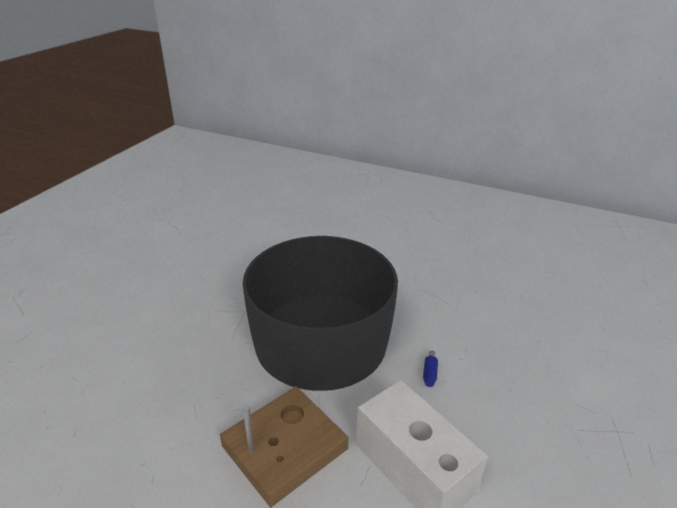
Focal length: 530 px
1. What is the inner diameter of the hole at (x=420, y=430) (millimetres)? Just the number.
16
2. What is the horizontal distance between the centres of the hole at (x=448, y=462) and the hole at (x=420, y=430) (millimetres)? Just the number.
28
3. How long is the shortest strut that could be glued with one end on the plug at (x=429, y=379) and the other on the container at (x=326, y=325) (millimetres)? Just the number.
34
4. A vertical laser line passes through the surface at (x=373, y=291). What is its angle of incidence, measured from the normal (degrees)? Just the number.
86
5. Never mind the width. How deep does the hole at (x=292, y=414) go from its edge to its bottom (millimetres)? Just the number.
7
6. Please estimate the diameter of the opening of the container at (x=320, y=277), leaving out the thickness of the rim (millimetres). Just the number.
126
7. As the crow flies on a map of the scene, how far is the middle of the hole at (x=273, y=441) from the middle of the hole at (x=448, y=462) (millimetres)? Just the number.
122
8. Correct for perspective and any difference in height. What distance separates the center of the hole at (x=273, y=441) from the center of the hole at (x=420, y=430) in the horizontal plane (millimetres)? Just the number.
103
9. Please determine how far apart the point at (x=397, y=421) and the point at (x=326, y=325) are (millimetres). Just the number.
154
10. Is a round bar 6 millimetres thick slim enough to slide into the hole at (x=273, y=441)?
yes
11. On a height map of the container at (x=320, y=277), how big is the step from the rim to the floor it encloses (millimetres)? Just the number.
68
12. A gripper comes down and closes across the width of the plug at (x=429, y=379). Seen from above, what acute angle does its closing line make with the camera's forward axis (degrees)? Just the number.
78
